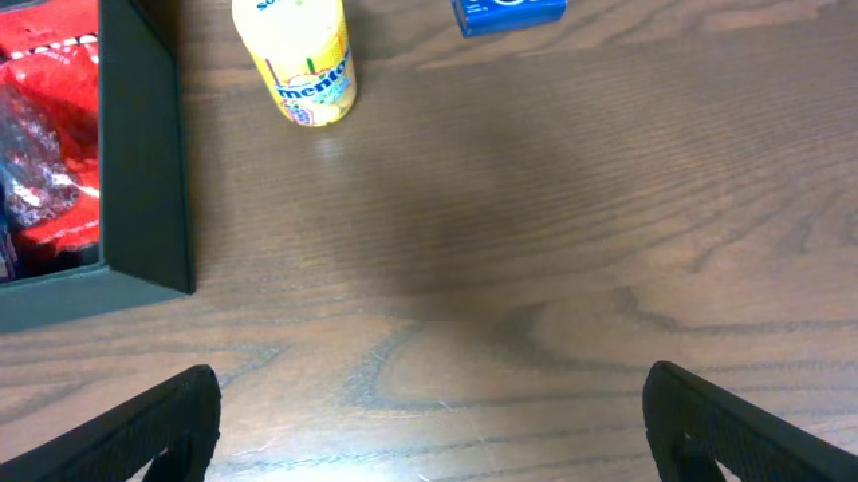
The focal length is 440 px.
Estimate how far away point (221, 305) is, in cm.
26.3
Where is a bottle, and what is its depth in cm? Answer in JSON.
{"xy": [292, 34], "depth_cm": 21.8}
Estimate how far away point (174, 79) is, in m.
0.302
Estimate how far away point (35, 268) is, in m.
0.241
